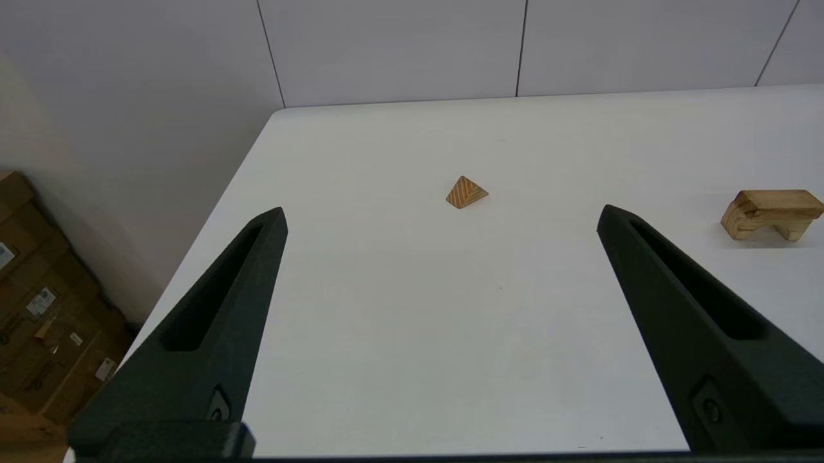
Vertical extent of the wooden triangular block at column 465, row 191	17 mm
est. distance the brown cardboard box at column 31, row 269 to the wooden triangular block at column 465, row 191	994 mm
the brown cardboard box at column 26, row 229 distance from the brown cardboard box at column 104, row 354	400 mm
